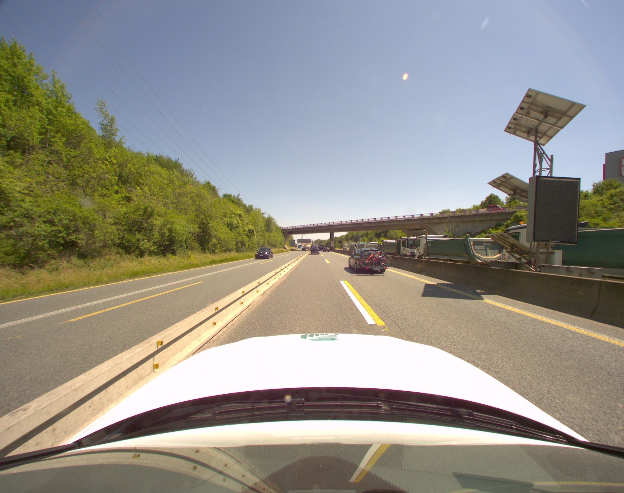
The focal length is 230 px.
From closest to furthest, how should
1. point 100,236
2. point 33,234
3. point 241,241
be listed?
point 33,234 → point 100,236 → point 241,241

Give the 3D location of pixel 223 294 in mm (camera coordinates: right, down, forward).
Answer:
(-3100, 1607, 7762)

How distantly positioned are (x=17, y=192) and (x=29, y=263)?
3.46m

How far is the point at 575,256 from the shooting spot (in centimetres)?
853

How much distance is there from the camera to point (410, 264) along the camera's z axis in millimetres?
14880

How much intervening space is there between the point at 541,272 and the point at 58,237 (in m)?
20.6

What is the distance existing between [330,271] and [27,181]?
18000mm

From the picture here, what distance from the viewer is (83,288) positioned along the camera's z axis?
9387mm

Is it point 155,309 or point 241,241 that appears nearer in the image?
point 155,309

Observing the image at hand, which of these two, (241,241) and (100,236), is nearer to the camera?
(100,236)

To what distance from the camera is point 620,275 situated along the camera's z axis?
7198mm

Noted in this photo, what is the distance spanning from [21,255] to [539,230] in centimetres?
2027

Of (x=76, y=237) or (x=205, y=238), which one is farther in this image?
(x=205, y=238)

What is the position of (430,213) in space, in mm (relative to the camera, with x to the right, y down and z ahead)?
(26795, -7454, 55057)

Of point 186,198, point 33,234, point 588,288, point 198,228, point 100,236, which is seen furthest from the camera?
point 186,198

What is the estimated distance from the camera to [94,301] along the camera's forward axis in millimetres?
6958

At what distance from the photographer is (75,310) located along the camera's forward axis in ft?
18.9

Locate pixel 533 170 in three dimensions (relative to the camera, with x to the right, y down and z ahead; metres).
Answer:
(7.52, -2.57, 8.10)

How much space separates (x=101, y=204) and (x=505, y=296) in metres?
22.2

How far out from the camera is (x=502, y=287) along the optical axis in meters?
7.40

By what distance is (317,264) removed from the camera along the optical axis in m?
20.6

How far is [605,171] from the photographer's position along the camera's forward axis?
5878 cm

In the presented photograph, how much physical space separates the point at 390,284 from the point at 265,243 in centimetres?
4866
